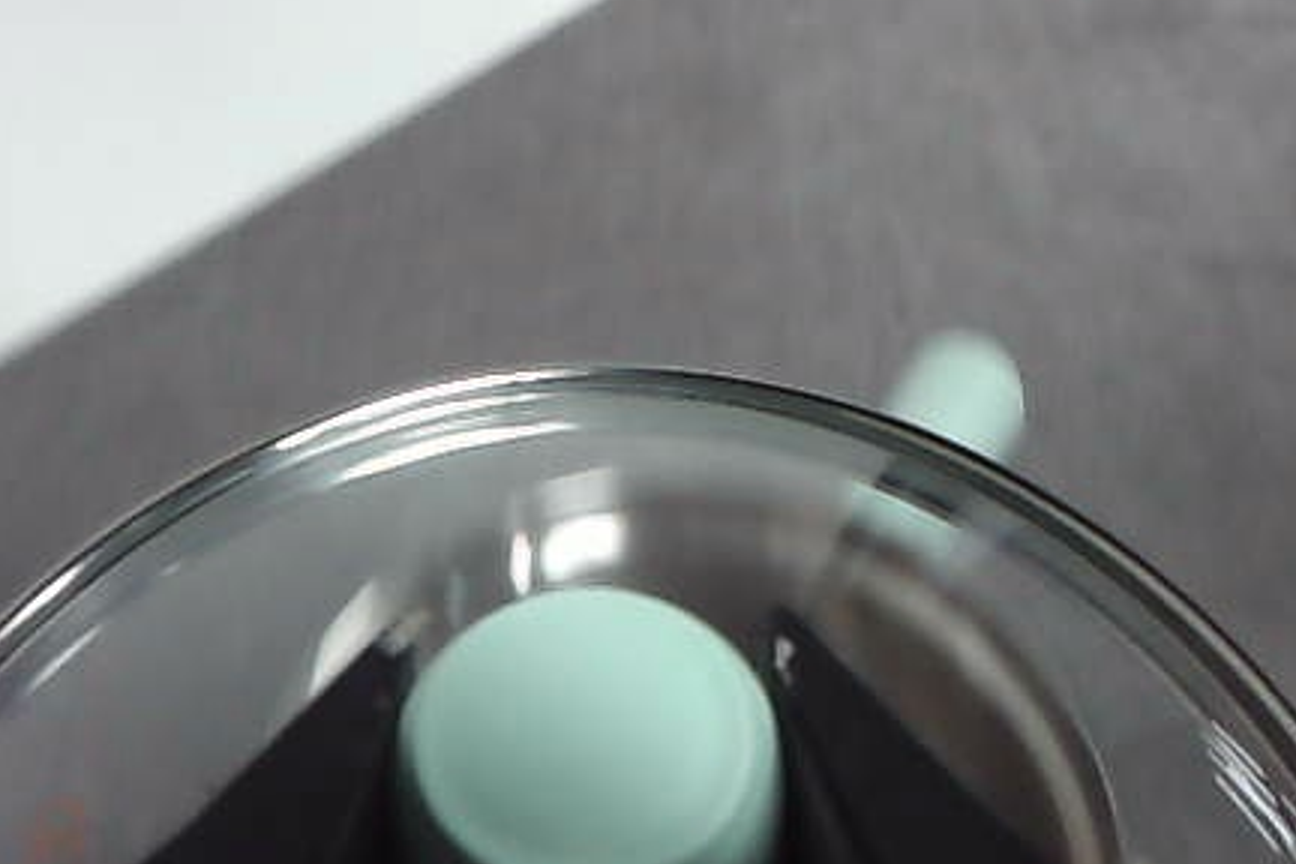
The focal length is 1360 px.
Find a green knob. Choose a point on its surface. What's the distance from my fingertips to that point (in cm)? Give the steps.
Where the fingertips would meet: pixel (597, 665), depth ≈ 12.3 cm
Green knob: pixel (586, 742), depth ≈ 10.3 cm
Forward = object depth - fingertip depth = 10.3 - 12.3 = -2.0 cm
Right of the fingertips ≈ -0.1 cm
Down from the fingertips ≈ 0.1 cm
Distance = √(forward² + right² + down²) = √((-2.0)² + (-0.1)² + 0.1²) = 2.0 cm
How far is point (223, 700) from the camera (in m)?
0.168
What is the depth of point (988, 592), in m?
0.177
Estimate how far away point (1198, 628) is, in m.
0.163
